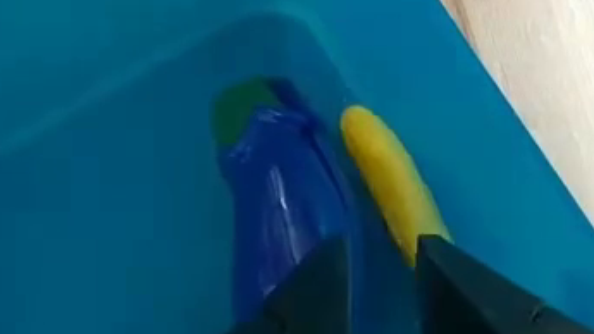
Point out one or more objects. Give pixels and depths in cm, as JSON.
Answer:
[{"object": "green cap", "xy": [245, 109], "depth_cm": 16.0}]

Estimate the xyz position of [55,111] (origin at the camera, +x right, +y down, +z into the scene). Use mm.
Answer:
(-71, -17, 171)

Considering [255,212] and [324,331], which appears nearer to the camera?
[324,331]

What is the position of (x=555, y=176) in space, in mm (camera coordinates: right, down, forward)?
(78, 3, 164)

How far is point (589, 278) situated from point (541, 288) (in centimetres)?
1.7

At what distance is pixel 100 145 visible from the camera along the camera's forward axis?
6.73 inches

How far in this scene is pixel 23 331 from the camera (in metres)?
0.172

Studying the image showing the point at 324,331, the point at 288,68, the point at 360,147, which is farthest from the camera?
the point at 288,68

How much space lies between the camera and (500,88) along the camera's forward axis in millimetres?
167

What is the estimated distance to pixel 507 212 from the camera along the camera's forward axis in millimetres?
158

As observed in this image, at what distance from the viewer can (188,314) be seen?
16.9 cm

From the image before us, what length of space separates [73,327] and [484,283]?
0.437ft

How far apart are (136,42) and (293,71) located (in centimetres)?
4.8

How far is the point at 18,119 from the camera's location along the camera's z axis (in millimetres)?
172

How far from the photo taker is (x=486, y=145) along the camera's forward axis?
6.32 inches

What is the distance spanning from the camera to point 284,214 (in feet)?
0.465

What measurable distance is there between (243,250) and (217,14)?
7.2 centimetres
